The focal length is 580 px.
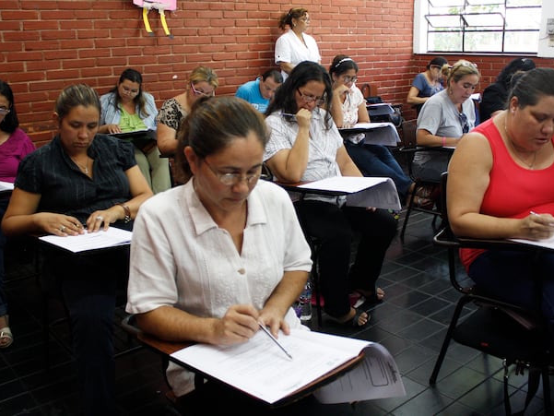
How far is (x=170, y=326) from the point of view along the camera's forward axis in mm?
1462

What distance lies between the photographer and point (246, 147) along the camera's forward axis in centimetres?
147

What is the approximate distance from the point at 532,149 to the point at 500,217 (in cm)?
30

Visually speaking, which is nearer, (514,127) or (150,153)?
(514,127)

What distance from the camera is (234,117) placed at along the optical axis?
4.84 feet

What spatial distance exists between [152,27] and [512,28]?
4.70 metres

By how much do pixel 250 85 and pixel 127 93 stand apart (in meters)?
1.31

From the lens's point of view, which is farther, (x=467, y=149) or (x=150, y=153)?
(x=150, y=153)

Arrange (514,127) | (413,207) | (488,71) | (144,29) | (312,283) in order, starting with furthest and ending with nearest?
(488,71) > (144,29) > (413,207) > (312,283) > (514,127)

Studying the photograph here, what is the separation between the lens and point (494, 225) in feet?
6.85

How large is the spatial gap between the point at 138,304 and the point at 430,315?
2160 millimetres

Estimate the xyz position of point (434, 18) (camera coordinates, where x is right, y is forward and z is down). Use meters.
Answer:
(2.26, 8.31, -2.71)

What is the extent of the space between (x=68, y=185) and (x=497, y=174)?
177 centimetres

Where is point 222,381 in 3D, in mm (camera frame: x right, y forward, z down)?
(-119, 1254, 378)

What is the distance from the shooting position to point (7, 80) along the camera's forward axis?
4.88 m

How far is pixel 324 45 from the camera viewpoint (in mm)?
7266

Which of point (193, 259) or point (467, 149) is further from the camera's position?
point (467, 149)

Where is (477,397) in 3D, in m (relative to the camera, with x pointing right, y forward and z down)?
(0.85, 2.45, 0.80)

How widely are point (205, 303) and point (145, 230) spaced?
0.84 feet

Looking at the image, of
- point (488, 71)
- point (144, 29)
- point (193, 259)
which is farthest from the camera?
point (488, 71)

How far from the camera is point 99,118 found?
8.31ft

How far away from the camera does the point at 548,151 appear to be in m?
2.33

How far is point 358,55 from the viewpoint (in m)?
7.72
